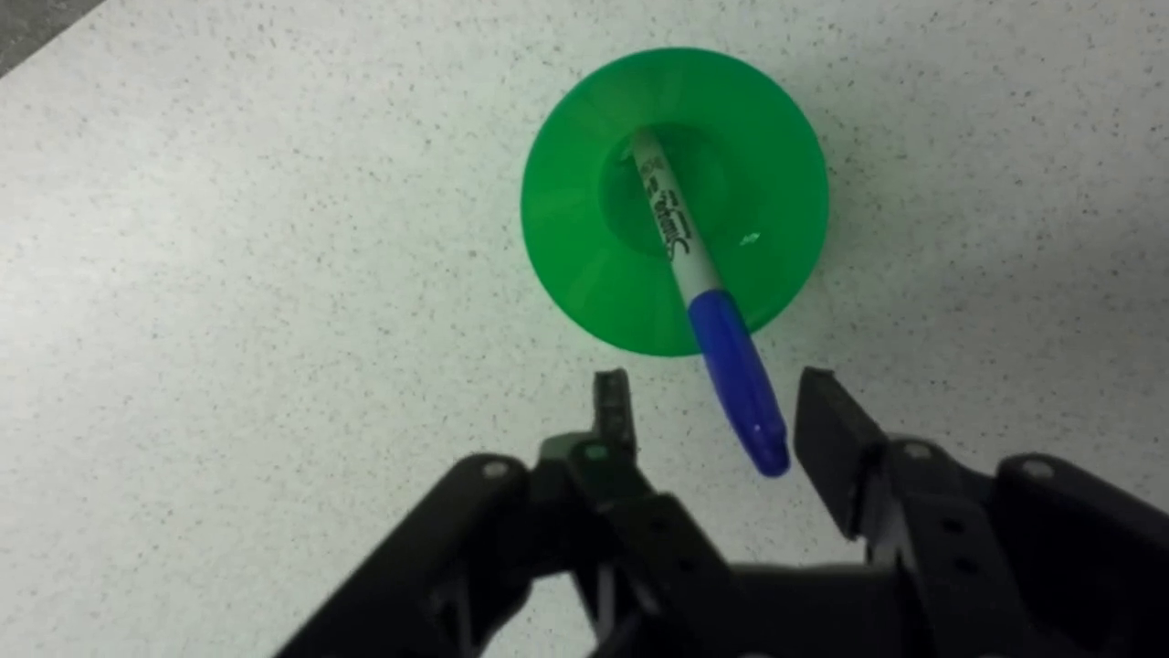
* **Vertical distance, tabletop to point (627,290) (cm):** 6.9
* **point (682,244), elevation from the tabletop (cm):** 6.6
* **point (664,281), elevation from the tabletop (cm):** 6.3
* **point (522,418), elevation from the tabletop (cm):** 0.0
